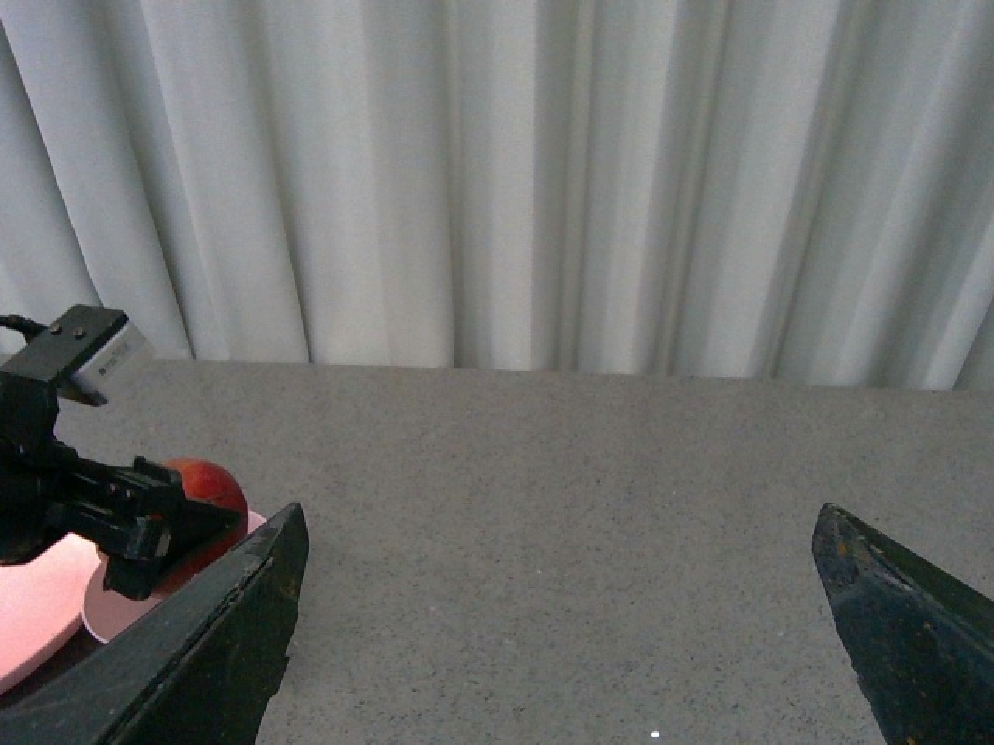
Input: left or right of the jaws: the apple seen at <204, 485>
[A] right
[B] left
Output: B
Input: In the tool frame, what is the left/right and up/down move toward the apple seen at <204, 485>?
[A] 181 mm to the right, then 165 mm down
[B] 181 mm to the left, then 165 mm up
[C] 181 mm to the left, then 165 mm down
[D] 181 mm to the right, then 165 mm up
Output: C
